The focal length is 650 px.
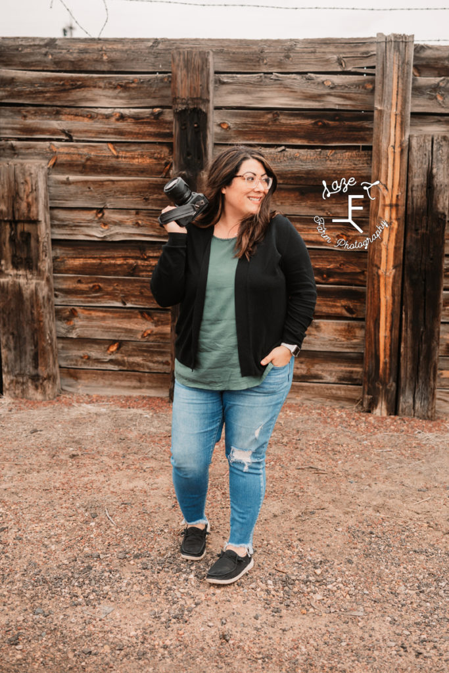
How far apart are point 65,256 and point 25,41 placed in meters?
1.73

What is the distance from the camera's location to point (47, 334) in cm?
546

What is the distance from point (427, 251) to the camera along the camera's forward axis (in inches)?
197

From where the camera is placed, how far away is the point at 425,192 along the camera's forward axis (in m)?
4.95

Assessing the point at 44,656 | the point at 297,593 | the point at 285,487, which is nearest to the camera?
the point at 44,656

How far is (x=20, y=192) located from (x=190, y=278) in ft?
9.88

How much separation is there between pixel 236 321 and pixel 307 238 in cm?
267

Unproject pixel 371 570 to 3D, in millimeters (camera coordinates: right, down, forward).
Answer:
(716, 1145, 3152)

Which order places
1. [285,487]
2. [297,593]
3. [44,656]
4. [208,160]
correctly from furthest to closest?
[208,160]
[285,487]
[297,593]
[44,656]

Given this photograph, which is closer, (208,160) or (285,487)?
(285,487)

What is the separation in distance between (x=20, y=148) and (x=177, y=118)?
4.46ft

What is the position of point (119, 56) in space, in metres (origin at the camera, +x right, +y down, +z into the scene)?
(-0.84, -2.23, 5.14)

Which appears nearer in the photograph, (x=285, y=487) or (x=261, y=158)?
(x=261, y=158)

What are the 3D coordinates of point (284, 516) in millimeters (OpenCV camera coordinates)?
(343, 1024, 3662)

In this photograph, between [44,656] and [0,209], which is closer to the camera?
[44,656]

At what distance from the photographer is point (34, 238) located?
531cm

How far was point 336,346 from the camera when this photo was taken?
17.6ft

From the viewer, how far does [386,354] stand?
521 centimetres

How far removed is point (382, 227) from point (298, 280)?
244 centimetres

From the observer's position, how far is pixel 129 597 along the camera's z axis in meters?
2.91

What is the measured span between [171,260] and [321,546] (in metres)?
1.71

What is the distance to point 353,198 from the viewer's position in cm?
512

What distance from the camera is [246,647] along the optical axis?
2.57m
